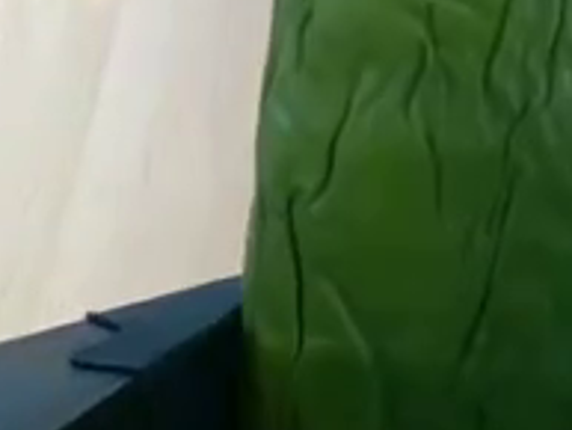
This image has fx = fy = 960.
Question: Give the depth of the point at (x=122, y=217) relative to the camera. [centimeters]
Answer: Approximately 33.1 cm.

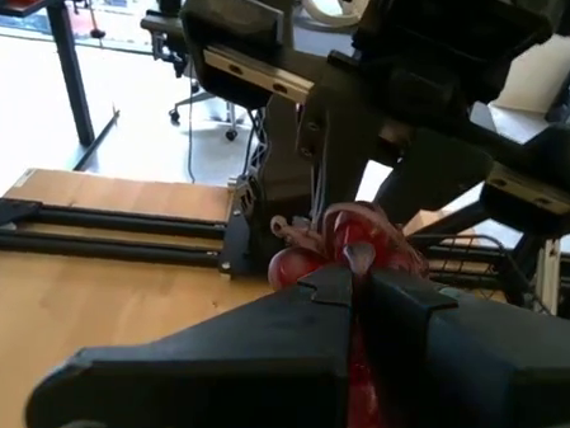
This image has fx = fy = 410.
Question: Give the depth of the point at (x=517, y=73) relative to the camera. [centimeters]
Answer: Approximately 316.6 cm.

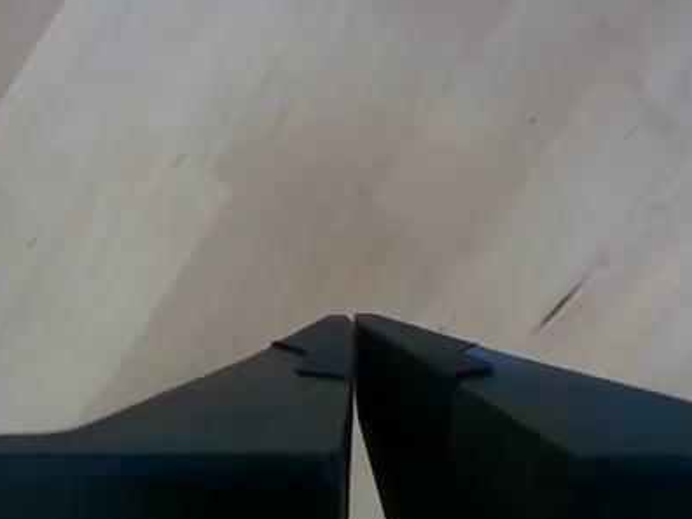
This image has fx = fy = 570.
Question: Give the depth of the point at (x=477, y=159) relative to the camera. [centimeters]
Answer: Approximately 24.4 cm.

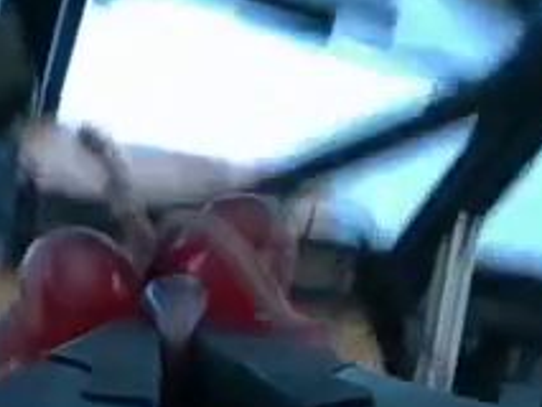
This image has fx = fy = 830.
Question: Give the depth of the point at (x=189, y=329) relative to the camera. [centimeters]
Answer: Approximately 9.9 cm.

